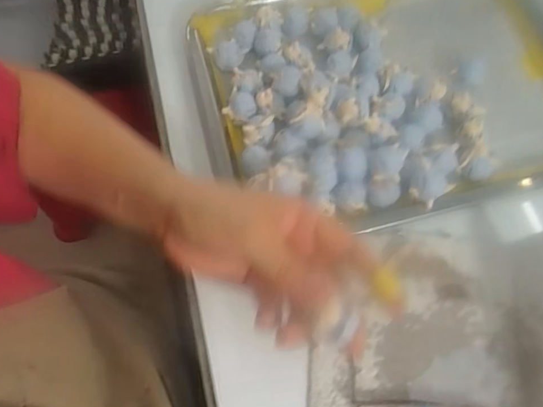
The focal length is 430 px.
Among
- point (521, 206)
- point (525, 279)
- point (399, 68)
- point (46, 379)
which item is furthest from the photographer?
point (399, 68)

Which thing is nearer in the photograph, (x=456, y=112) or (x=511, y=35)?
(x=456, y=112)

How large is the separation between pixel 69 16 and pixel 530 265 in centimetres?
87.9

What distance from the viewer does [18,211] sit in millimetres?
307

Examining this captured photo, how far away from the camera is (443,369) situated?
309 mm

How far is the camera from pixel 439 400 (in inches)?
11.79

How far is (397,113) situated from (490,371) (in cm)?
21.7

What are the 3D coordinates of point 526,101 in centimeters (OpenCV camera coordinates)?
(24.2, -9.7, 39.4)

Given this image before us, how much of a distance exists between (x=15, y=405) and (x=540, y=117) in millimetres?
447

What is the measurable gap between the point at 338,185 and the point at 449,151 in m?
0.102

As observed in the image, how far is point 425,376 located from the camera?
0.307 metres

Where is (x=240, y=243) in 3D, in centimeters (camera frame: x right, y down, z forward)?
(-1.6, 2.1, 22.5)

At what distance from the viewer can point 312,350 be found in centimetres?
31.7

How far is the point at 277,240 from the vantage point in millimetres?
224

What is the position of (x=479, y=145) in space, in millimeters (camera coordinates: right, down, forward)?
(178, -49, 357)

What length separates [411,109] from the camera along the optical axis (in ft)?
1.218

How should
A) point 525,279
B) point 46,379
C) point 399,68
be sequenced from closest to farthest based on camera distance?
point 46,379, point 525,279, point 399,68

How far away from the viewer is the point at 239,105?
37.7cm

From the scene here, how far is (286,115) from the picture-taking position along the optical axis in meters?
0.372

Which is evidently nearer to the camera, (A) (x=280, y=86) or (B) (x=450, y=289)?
(B) (x=450, y=289)

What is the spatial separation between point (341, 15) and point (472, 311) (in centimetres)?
29.7

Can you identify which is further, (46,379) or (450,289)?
(450,289)

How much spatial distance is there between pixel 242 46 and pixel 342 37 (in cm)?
9.4
